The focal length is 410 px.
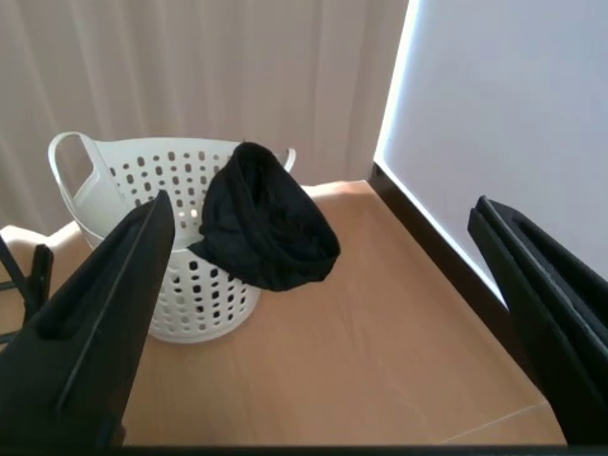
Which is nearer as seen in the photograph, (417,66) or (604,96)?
(604,96)

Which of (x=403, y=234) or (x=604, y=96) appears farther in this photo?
(x=403, y=234)

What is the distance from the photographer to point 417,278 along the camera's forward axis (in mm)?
1118

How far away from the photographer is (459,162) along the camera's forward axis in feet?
3.373

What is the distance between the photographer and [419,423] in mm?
806

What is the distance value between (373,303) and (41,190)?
886mm

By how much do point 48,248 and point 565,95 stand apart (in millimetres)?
1224

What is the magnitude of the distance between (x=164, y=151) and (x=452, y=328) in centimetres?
80.0

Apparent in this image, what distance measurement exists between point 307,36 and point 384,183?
0.543m

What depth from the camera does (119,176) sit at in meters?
0.908

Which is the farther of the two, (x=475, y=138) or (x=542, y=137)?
(x=475, y=138)

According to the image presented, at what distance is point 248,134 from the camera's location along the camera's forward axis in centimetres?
117.7

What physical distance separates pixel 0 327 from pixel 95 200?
0.375m

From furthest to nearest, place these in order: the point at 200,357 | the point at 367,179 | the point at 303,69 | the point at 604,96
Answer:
the point at 367,179 > the point at 303,69 > the point at 200,357 > the point at 604,96

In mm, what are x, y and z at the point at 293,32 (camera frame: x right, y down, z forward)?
(-27, -485, 1020)

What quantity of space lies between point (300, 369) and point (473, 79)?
74.7cm

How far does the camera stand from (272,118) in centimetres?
116.5

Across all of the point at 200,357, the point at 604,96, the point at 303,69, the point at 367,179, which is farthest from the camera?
the point at 367,179

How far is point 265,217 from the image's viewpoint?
66.4 cm

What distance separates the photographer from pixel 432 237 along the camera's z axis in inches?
46.00

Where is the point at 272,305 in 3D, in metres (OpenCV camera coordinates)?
(-0.076, 0.190, 1.003)

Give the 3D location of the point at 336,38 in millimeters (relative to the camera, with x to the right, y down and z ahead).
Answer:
(83, -490, 1069)

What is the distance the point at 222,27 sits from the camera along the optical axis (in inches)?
37.38
